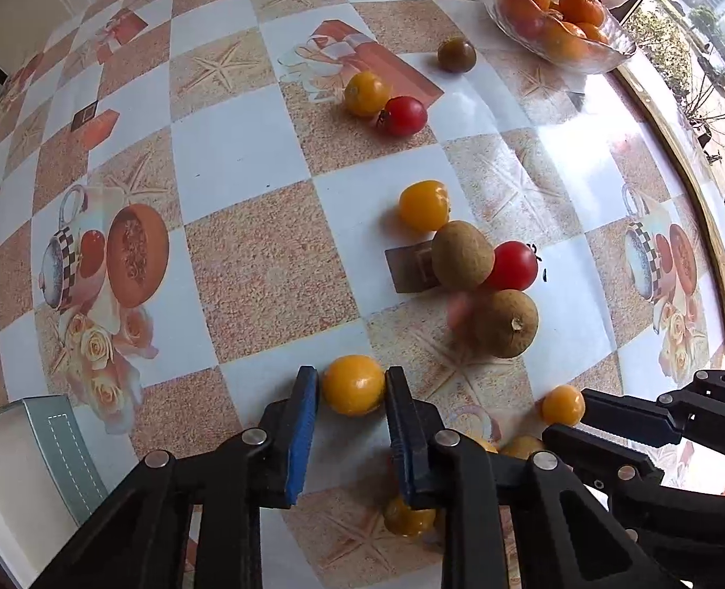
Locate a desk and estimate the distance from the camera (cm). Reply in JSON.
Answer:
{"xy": [243, 260], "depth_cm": 13.1}

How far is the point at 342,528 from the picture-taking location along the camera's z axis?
0.391ft

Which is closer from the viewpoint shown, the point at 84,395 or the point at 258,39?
the point at 84,395

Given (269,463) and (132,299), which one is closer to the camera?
(269,463)

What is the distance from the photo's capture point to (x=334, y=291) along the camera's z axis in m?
0.13

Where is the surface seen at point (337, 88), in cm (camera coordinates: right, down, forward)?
(-1.2, -10.7, 14.4)

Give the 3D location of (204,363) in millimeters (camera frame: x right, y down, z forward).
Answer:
(-67, 30, 125)

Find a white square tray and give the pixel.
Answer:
(7, 485)

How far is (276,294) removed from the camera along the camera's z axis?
0.13 m

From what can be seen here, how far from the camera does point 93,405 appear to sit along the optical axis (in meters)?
0.12

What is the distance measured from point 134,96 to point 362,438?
0.780 ft

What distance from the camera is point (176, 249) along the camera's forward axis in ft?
0.43

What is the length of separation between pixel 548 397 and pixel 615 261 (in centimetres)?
8.8

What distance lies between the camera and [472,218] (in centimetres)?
13.9

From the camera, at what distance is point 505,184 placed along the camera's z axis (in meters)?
0.14

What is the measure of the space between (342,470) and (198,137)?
174 millimetres

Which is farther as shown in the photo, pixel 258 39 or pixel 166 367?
pixel 258 39

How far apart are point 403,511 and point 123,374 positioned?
0.460 feet

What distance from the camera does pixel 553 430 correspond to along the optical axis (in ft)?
0.36
